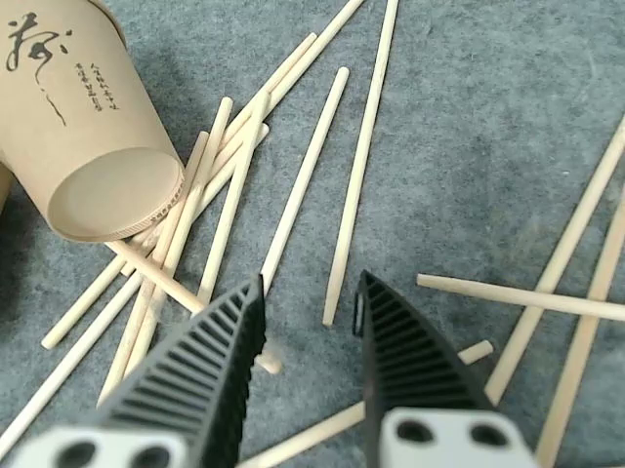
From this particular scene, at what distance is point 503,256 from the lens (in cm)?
17.7

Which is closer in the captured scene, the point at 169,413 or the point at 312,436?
the point at 169,413

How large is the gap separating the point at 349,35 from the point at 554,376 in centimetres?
18.3

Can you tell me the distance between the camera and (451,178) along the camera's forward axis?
0.192 meters

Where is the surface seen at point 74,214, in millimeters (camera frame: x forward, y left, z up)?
(161, 86, 8)

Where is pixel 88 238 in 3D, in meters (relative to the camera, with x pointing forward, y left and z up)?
(0.175, 0.088, -0.001)

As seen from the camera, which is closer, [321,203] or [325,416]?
[325,416]

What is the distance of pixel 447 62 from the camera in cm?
21.6

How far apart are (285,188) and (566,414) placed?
0.453 feet

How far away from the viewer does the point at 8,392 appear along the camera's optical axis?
181 mm

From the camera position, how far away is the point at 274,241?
0.616ft

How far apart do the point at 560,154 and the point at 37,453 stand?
205mm

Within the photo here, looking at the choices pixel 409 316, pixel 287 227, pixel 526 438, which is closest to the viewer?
pixel 409 316

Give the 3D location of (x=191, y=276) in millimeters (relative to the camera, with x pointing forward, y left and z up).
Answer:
(190, 51, -18)

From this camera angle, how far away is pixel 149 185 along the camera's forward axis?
0.176m

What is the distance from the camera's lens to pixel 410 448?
0.066 meters

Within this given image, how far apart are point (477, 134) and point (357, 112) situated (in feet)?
0.181

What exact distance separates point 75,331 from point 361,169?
5.55 inches

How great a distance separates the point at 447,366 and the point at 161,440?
0.054 metres

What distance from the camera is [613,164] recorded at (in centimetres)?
18.3

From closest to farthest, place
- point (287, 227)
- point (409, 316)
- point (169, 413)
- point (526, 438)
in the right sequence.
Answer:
point (169, 413)
point (409, 316)
point (526, 438)
point (287, 227)

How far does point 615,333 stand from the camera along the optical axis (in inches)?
6.35
